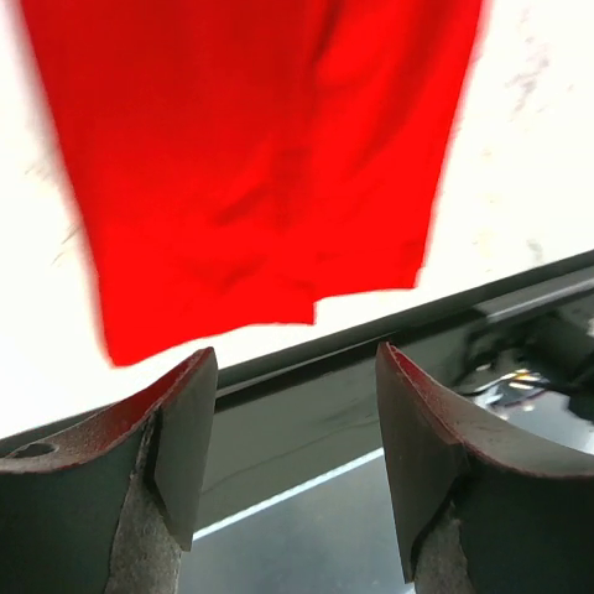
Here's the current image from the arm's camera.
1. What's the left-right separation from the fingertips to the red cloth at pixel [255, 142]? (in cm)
2.0 centimetres left
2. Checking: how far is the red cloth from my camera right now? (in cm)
24.7 centimetres
